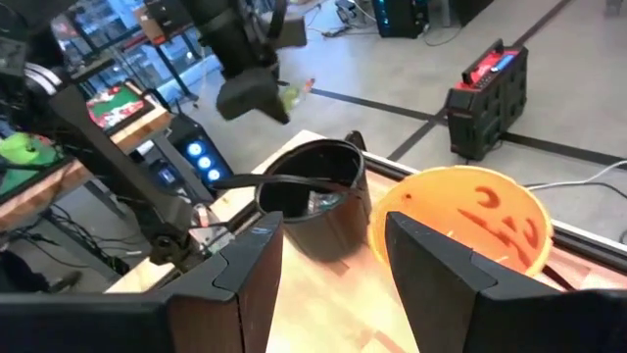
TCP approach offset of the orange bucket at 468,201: 28.2 cm
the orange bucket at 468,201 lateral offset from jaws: right: 19.4 cm
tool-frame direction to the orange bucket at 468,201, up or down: down
